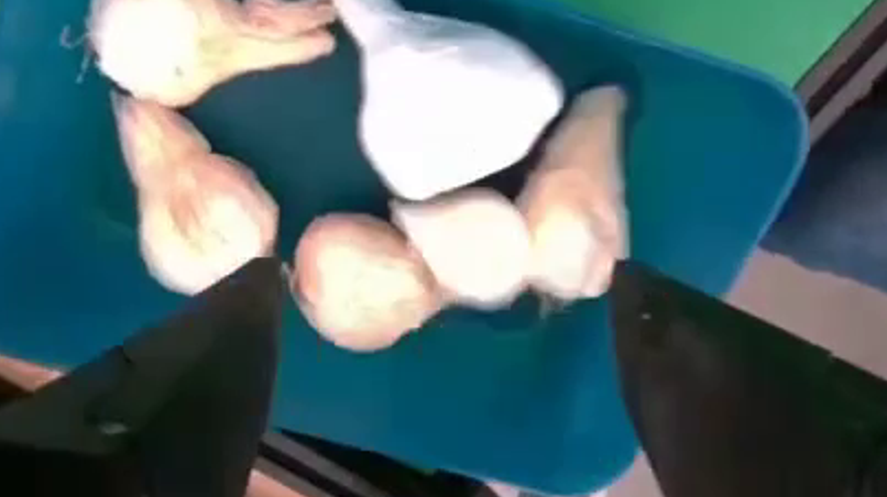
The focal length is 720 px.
- Along the approach direction, how far is the teal bin located at (487,401) past the fingertips?
[a] 9.2 inches
[b] 3.9 inches
[c] 6.0 inches
[d] 2.5 inches
- b
- How far left/right must the TCP travel to sit in line with the teal bin located at (487,401)?
[a] right 1.3 inches
[b] left 1.3 inches
- a
- In the image, to point at the teal bin located at (487,401), up or down for the end effector?
[a] up
[b] down
- b
